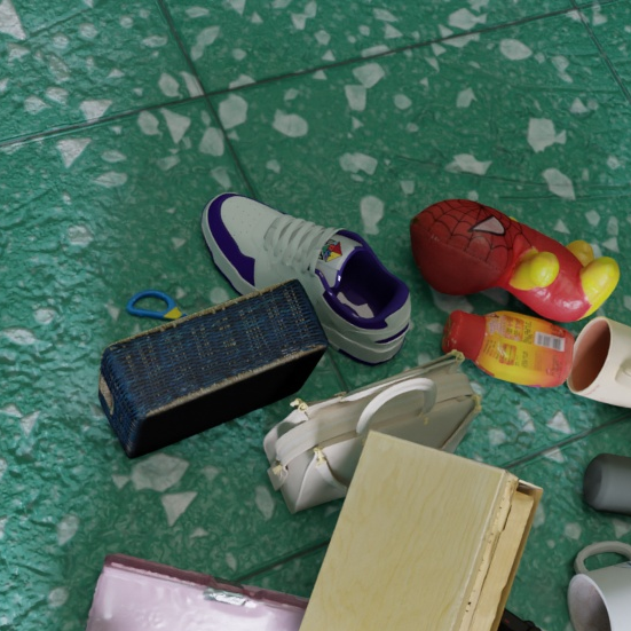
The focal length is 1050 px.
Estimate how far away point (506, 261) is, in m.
1.042
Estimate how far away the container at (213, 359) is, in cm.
95.1
